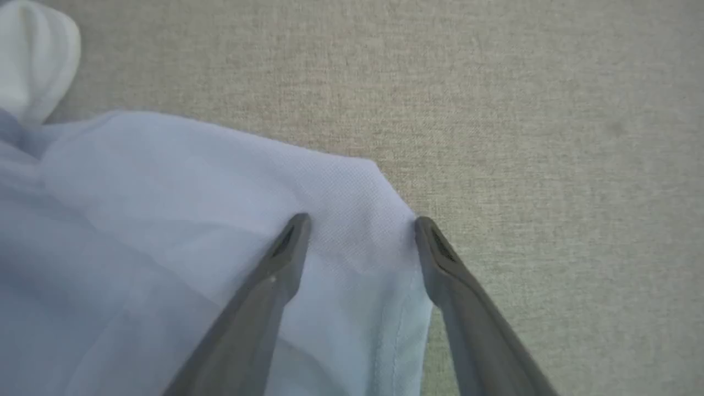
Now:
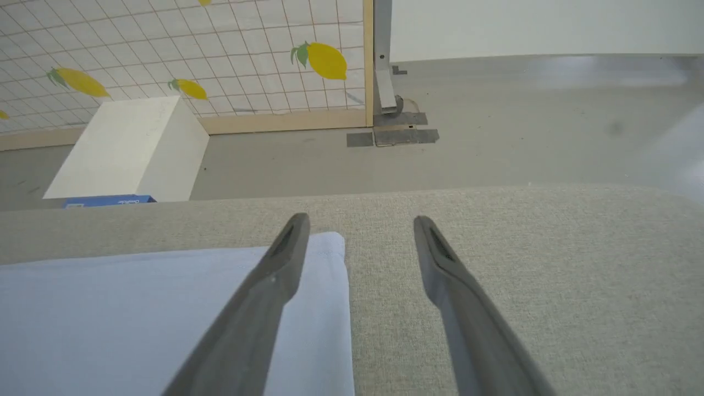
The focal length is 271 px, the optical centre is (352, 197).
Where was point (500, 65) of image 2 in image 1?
out of view
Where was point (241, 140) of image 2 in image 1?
out of view
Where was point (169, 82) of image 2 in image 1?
out of view
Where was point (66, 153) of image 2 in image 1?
out of view
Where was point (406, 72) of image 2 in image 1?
out of view
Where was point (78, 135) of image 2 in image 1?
out of view
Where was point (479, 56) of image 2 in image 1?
out of view
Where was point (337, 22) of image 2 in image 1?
out of view
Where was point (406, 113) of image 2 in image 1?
out of view
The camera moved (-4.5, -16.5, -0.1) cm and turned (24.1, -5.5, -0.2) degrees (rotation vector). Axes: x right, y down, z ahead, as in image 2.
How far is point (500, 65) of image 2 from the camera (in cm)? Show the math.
In image 1: out of view, so can't triangulate
Estimated depth ≈ 86.9 cm
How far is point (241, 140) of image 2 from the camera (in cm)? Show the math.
In image 1: out of view, so can't triangulate
Estimated depth ≈ 79.5 cm
